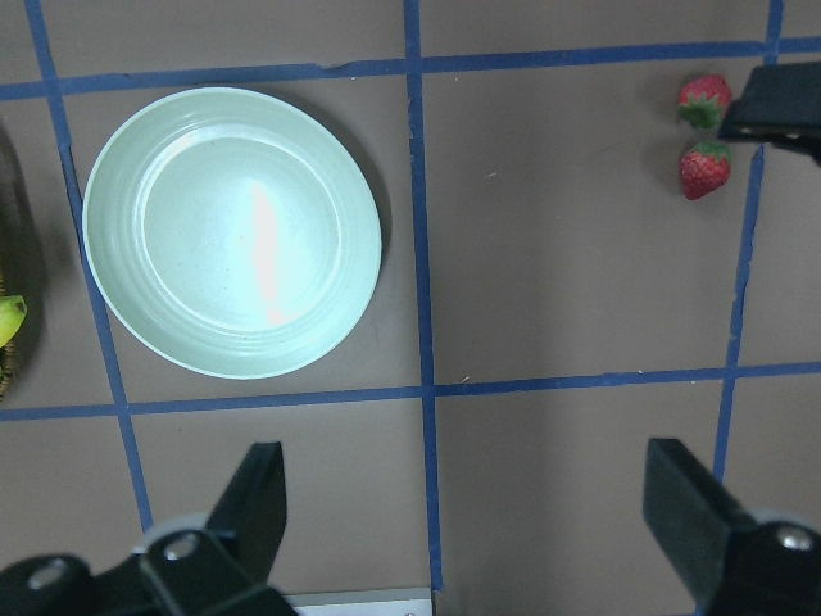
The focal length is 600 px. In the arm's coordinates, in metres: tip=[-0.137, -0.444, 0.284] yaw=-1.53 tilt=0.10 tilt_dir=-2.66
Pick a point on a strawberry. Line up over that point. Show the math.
Strawberry: pixel (706, 163)
Going straight down, the gripper lands at: (427, 244)
Gap right in the image ≈ 0.182 m
Gap up in the image ≈ 0.055 m
Image right, in the arm's axes = (cos(yaw), sin(yaw)) = (cos(-1.53), sin(-1.53)) = (0.041, -0.999)
Image up, in the arm's axes = (-sin(yaw), cos(yaw)) = (0.999, 0.041)
Move = gap right × image right + gap up × image up = 0.182 × (0.041, -0.999) + 0.055 × (0.999, 0.041) = (0.062, -0.180) m
Target = tip + move = (-0.137, -0.444) + (0.062, -0.180) = (-0.075, -0.624) m
Length of the move = √(0.062² + (-0.180)²) = 0.190 m
Lined up already (within 0.02 m)? 0.190 ≥ 0.02, so no
